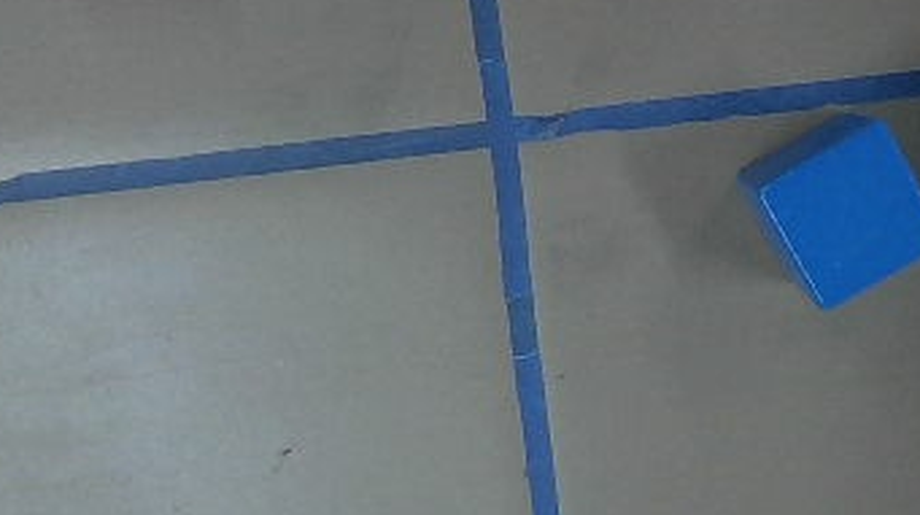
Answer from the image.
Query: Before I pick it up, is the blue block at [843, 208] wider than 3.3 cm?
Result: Yes.
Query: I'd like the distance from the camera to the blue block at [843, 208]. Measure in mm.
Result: About 421 mm.
